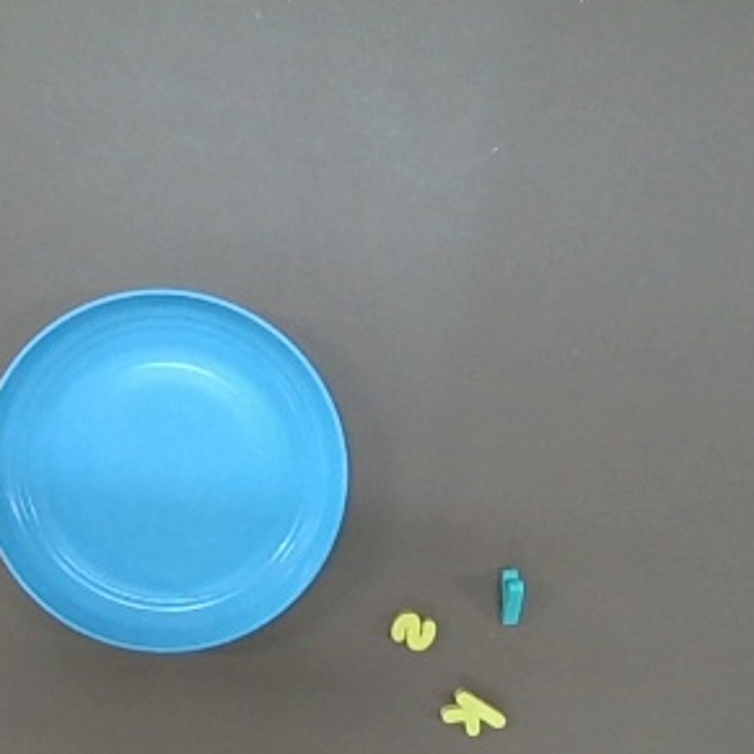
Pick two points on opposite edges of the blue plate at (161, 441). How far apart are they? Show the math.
Physical size ≈ 19.7 cm
Edge pixels: (163, 291), (163, 651)
Size in pixels = 651 − 291 = 360 px
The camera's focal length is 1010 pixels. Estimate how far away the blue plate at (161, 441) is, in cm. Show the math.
Distance from the camera = focal length × physical size ÷ size in pixels = 1010 × 19.7 ÷ 360 = 55.3 cm
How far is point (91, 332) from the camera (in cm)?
53.7
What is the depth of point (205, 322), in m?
0.537
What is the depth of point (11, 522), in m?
0.552
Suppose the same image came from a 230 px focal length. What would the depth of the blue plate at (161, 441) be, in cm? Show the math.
Distance from the camera = focal length × physical size ÷ size in pixels = 230 × 19.7 ÷ 360 = 12.6 cm
